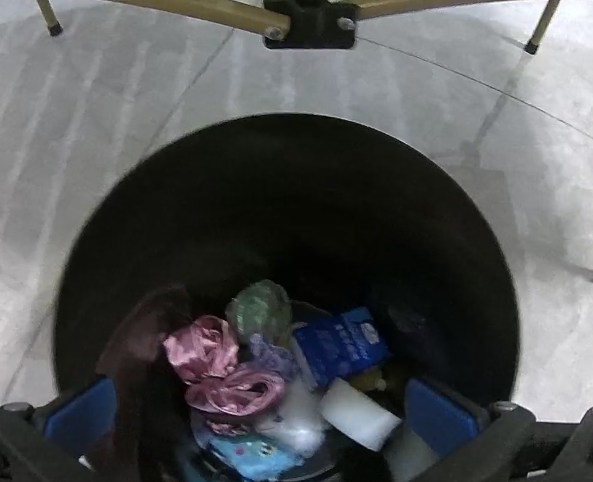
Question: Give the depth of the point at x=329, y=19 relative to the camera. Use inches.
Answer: ~8.6 inches

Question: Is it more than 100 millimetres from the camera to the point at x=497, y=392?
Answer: Yes

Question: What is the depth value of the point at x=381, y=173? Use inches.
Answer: ~10.1 inches

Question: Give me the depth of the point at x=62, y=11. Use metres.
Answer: ~0.697 metres

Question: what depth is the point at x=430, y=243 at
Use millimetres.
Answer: ~269 millimetres

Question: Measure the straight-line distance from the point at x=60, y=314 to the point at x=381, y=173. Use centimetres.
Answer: ~18.4 centimetres

